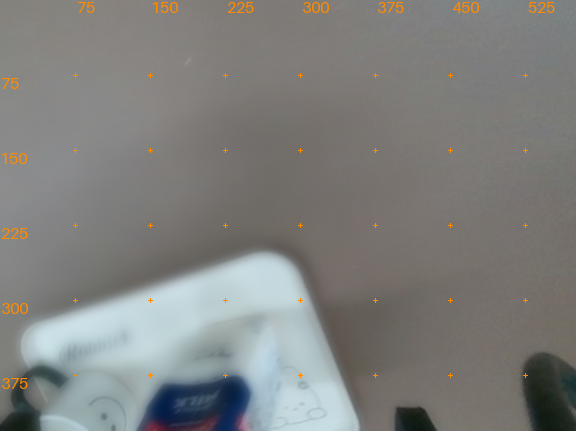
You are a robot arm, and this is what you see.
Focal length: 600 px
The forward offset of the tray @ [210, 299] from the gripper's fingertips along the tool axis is 16 inches.
